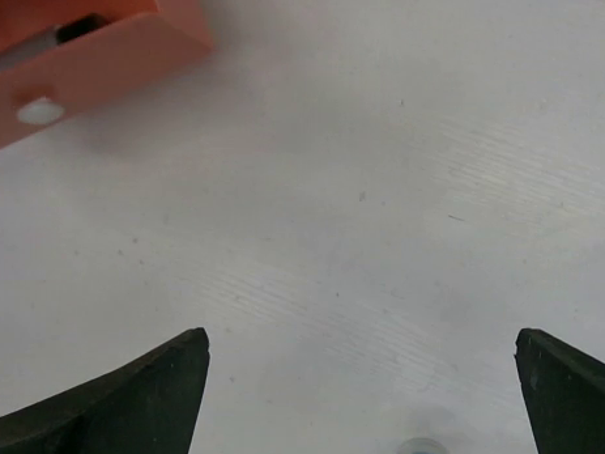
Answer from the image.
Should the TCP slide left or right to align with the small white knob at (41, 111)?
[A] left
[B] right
A
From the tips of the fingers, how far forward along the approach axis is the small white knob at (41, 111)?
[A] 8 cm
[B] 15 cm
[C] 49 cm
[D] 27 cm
B
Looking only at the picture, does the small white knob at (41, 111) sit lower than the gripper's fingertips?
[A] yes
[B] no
B
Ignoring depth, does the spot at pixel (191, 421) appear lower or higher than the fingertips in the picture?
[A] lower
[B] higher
A
